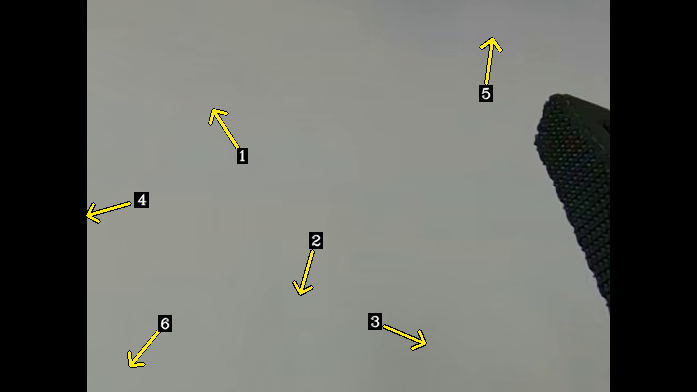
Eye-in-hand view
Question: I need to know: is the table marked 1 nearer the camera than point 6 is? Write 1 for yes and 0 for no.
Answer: 0

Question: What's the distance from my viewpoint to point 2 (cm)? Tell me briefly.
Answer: Roughly 28.2cm.

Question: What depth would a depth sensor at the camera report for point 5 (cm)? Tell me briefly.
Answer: I'd estimate 44.8cm.

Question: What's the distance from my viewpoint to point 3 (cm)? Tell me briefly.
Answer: Its depth is about 27.1cm.

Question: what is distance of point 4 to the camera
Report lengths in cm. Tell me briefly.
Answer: Around 30.2cm.

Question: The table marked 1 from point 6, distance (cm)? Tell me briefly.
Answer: I get 16.1cm.

